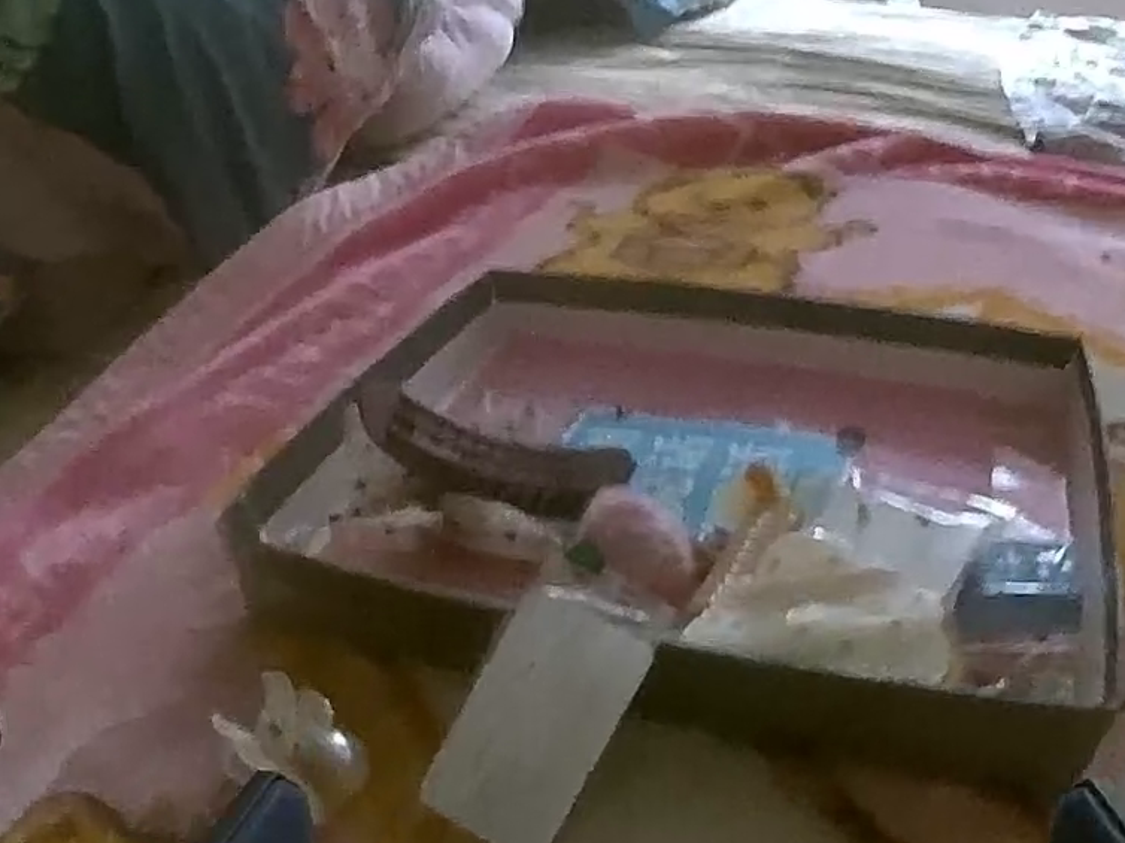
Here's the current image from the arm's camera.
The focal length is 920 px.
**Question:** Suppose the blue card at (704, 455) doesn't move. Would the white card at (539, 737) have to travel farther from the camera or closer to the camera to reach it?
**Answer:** farther

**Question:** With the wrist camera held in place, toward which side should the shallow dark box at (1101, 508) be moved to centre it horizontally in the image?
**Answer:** left

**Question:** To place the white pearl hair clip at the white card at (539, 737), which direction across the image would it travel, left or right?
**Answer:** right

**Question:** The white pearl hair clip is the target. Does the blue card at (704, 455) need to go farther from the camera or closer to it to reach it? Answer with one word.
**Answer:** closer

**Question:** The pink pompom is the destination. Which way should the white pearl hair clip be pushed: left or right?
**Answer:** right

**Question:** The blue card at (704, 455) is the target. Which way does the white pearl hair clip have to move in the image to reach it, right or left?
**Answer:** right

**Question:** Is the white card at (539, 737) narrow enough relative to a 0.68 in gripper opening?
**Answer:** no

